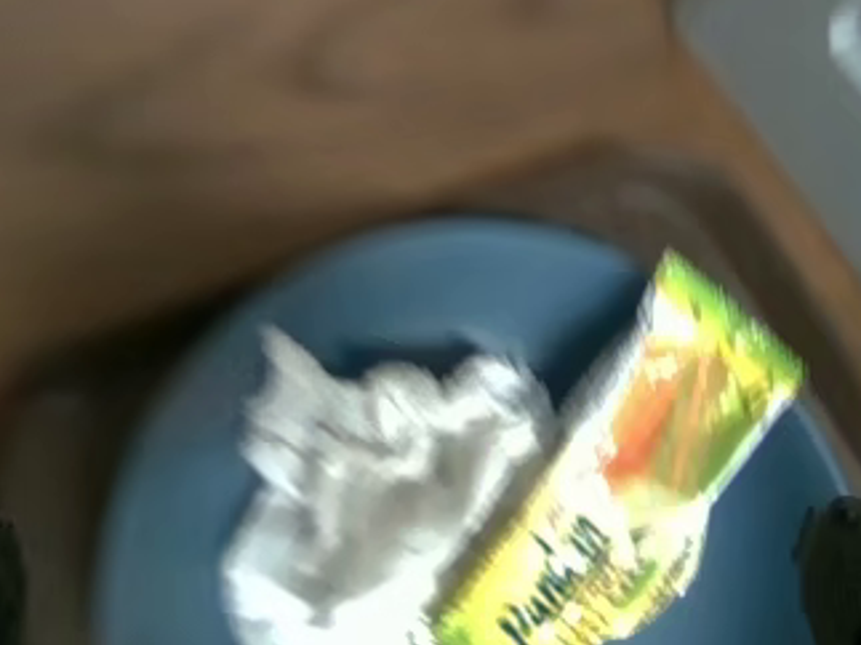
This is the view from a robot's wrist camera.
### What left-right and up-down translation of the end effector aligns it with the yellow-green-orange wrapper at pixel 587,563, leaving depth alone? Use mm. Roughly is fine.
right by 52, down by 116

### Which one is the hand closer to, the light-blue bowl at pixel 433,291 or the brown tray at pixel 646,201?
light-blue bowl

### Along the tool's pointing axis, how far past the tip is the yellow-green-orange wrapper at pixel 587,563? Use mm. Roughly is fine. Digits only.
108

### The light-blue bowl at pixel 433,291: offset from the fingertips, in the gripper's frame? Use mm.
right by 9, down by 62, forward by 168

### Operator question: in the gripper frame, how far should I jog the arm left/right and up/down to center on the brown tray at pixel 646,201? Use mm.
right by 96, down by 65

